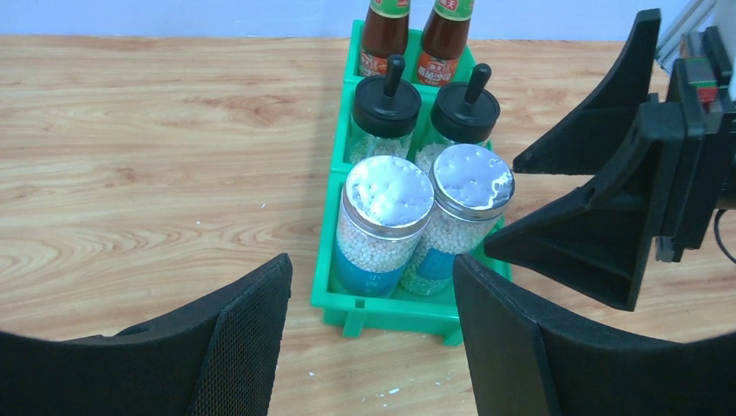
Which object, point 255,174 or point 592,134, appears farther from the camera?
point 255,174

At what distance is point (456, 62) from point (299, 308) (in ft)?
1.064

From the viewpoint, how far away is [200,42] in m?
0.516

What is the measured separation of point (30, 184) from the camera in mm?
366

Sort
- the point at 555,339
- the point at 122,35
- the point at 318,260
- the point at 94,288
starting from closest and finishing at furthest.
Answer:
the point at 555,339 → the point at 318,260 → the point at 94,288 → the point at 122,35

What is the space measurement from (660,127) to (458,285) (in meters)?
0.090

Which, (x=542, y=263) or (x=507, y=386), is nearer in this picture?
(x=507, y=386)

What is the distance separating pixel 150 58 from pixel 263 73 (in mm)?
146

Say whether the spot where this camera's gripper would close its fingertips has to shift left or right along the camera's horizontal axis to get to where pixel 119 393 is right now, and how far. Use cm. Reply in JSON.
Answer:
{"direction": "left", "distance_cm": 3.4}

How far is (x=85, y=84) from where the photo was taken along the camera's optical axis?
17.57 inches

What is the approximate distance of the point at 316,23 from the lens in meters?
0.542

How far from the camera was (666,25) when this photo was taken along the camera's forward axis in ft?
2.203

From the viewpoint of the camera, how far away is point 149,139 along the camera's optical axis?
16.39 inches

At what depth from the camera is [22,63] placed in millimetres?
449

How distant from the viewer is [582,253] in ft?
0.606

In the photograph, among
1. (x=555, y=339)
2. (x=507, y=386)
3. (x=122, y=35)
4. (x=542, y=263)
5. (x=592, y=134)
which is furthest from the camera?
(x=122, y=35)

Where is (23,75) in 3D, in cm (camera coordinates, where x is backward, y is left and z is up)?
(-44.0, 41.7, 16.1)

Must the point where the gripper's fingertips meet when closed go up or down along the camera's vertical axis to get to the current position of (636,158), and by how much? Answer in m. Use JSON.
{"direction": "up", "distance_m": 0.038}

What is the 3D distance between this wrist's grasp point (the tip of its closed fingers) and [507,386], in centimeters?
7.0

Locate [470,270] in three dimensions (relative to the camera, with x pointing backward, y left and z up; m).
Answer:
(-0.128, -0.033, -0.020)

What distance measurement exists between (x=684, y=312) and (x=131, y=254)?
55.5 centimetres

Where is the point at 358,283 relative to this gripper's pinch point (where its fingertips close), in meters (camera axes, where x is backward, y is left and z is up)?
(-0.136, 0.011, -0.036)

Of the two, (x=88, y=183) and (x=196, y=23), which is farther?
(x=196, y=23)

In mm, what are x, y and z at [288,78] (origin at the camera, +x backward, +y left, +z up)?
(-502, 115, 179)

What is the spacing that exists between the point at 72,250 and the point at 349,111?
0.286 metres

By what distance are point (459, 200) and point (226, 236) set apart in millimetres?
238

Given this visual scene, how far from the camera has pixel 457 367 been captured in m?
0.328
